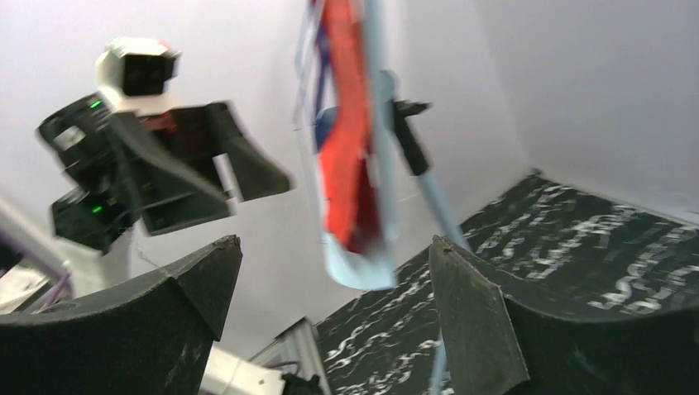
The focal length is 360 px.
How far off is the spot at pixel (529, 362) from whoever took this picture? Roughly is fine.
7 cm
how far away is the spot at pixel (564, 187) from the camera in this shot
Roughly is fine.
86 cm
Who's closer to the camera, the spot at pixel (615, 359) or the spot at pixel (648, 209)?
the spot at pixel (615, 359)
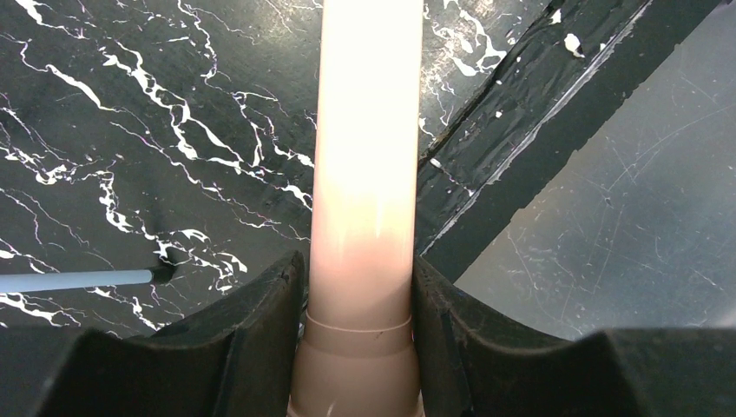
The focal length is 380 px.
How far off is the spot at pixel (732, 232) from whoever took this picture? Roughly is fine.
45 cm
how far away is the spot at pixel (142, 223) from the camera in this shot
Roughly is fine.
38 cm
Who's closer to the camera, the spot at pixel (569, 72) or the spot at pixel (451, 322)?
the spot at pixel (451, 322)
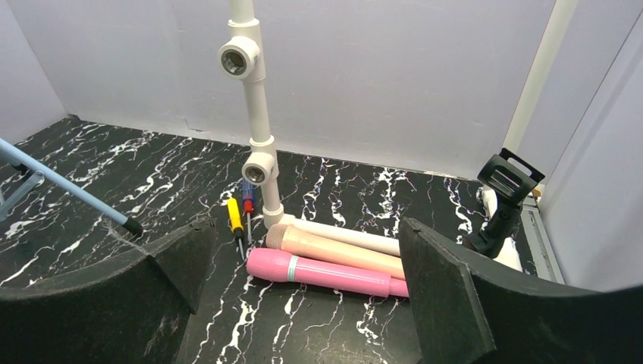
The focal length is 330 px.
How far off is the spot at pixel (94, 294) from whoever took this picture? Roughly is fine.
7 cm
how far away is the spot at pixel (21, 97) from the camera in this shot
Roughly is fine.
78 cm
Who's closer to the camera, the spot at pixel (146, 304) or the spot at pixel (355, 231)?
the spot at pixel (146, 304)
